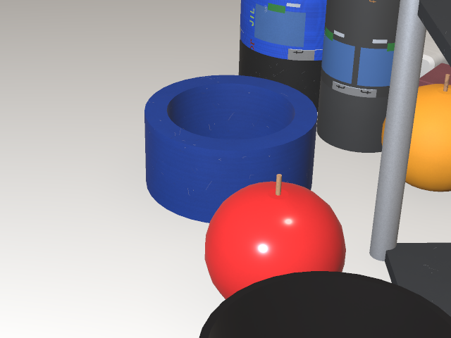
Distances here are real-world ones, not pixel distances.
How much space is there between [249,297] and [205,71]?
408mm

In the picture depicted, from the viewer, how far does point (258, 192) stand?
16.98 inches

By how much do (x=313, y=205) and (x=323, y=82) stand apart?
7.45 inches

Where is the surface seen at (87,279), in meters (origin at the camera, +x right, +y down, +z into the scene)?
(-0.072, 0.057, 0.472)

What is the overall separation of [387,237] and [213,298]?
100 mm

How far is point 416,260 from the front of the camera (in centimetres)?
48.1

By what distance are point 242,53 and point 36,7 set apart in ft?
0.839

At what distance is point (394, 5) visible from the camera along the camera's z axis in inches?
21.66

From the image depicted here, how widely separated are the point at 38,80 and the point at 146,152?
0.181m

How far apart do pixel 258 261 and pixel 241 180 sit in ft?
0.331

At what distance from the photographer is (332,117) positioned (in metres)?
0.598

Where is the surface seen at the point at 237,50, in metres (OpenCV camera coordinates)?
(0.010, -0.097, 0.748)

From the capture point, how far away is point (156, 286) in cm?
46.8

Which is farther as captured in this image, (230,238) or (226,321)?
(230,238)

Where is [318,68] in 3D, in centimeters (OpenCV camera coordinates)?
(6.5, -7.0, 63.4)

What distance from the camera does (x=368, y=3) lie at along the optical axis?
1.804ft

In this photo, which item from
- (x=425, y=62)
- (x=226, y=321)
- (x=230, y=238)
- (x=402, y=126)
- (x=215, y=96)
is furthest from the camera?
(x=425, y=62)

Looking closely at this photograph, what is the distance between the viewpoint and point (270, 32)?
62.7 centimetres

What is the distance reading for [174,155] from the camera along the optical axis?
0.510m

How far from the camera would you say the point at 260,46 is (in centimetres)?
63.7

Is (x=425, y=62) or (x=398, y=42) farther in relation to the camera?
(x=425, y=62)

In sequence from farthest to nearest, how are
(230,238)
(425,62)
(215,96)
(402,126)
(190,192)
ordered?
(425,62)
(215,96)
(190,192)
(402,126)
(230,238)
